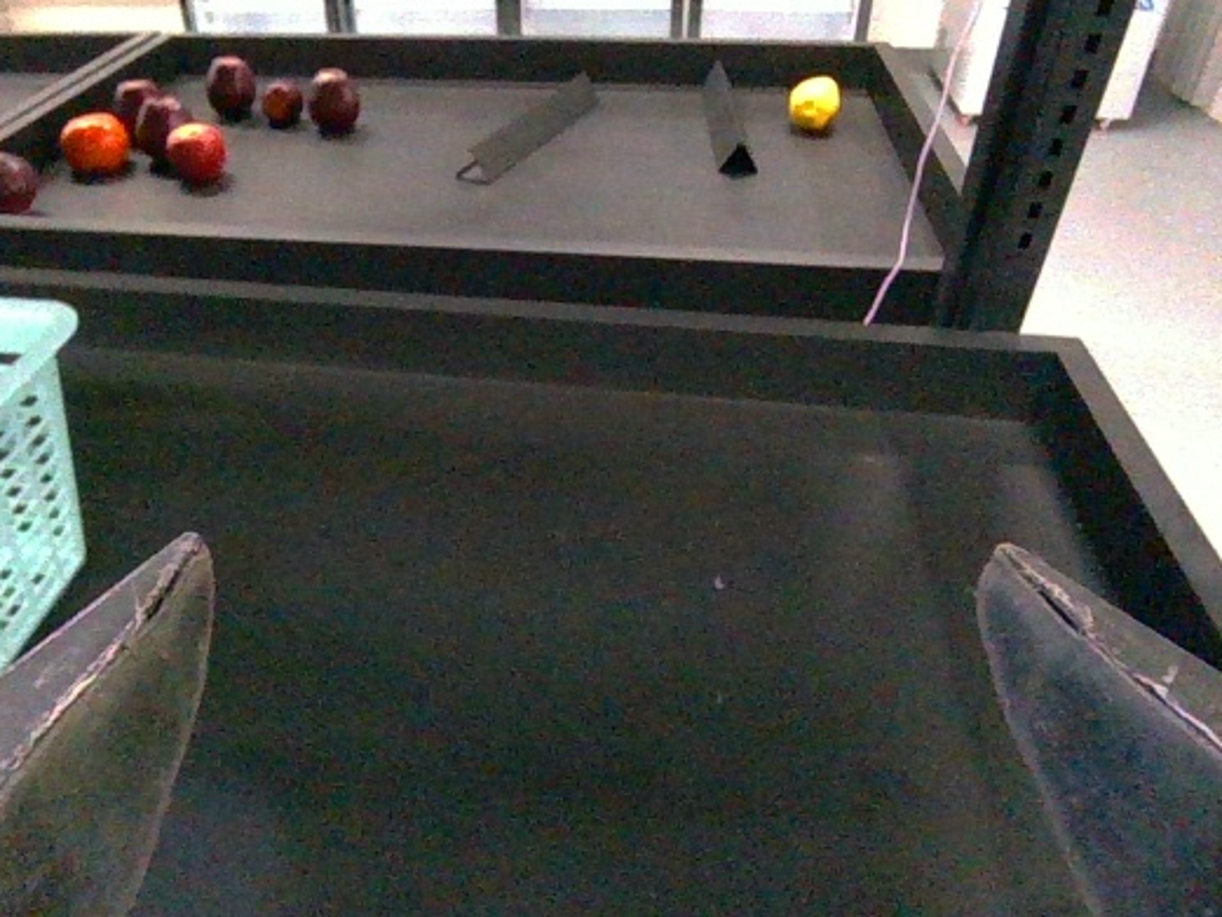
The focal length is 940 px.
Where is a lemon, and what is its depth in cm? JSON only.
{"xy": [812, 102], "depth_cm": 133.4}
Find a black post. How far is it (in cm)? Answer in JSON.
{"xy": [1068, 50], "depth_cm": 65.6}
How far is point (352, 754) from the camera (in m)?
0.534
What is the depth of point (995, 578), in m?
0.098
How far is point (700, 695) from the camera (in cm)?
56.6
